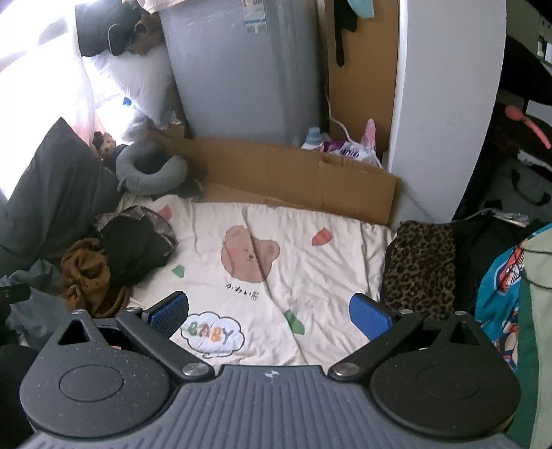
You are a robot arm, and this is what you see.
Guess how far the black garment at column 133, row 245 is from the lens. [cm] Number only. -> 72.9
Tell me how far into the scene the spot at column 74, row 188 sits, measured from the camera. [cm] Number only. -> 72.7
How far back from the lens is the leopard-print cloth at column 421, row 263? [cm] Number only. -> 58.2
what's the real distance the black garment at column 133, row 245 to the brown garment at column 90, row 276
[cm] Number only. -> 18.7
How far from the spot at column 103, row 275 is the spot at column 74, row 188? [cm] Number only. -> 36.1
